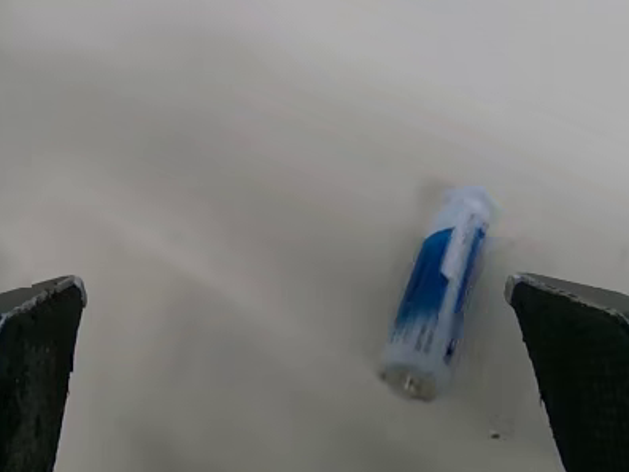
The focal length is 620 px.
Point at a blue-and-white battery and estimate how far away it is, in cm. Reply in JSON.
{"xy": [420, 348], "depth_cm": 12.4}
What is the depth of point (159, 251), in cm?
14.9
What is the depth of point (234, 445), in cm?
12.3
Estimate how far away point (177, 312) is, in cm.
14.0
